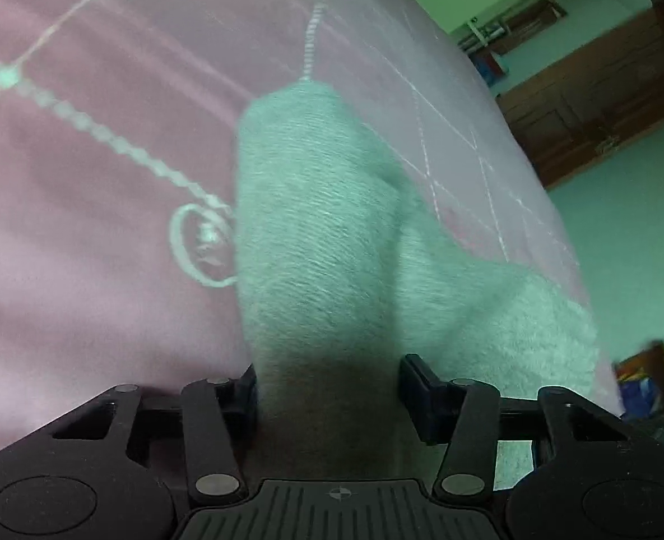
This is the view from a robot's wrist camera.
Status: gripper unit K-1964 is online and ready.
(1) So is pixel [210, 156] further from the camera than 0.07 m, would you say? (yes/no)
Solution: Yes.
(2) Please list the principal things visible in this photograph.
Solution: Black gripper, pale greyish-green cloth, stitched pinkish cover, brown wooden panel, green wall
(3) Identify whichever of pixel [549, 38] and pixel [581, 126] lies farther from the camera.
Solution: Checking pixel [549, 38] against pixel [581, 126], the farther from the camera turns out to be pixel [549, 38].
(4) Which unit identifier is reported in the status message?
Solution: The reported unit identifier is K-1964.
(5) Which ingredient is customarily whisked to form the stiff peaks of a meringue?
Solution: Egg whites
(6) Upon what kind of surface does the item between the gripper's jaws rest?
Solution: A pinkish fabric cover with stitched lines
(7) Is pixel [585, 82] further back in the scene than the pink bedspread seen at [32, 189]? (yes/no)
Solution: Yes.
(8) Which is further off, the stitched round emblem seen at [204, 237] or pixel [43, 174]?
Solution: In terms of distance to the camera, between the stitched round emblem seen at [204, 237] and pixel [43, 174] the larger belongs to the stitched round emblem seen at [204, 237].
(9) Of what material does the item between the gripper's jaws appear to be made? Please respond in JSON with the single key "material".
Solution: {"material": "fabric"}
